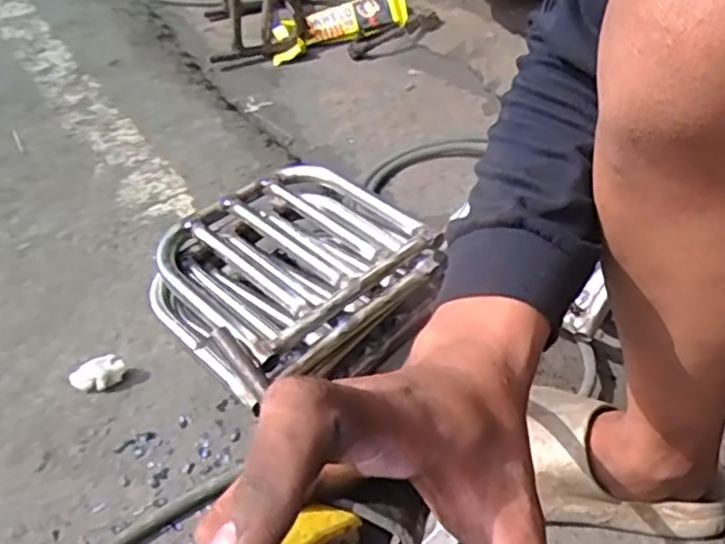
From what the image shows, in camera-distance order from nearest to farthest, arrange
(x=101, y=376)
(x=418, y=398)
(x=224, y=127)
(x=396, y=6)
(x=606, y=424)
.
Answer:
(x=418, y=398)
(x=606, y=424)
(x=101, y=376)
(x=224, y=127)
(x=396, y=6)

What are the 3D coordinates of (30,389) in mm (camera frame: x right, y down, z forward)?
(-361, 134, 851)

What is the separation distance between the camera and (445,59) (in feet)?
4.423

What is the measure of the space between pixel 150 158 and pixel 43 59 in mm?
510

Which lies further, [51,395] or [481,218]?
[51,395]

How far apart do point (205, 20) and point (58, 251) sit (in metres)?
0.830

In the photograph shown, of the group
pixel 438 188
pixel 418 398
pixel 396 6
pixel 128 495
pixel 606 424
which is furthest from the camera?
pixel 396 6

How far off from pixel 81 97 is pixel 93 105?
50mm

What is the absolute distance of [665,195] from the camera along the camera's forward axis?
0.913 ft

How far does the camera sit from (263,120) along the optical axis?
1302mm

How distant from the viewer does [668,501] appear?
54.6cm

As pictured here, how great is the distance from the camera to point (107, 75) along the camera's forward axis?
141.6 centimetres

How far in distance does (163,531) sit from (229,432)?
0.109 meters

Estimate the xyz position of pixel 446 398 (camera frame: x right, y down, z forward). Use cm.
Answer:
(3.1, 4.5, 23.8)

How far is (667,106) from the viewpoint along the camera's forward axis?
0.236 metres

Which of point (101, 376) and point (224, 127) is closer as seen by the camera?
point (101, 376)

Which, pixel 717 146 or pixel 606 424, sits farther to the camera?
pixel 606 424

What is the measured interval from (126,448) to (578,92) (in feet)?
1.966

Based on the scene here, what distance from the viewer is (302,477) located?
18.1 cm

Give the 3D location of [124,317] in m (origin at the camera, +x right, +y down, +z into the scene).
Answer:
(-0.278, 0.057, 0.897)

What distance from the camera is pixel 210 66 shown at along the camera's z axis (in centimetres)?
148.2

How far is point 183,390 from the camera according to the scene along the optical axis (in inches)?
31.39

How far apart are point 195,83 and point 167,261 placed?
688 millimetres
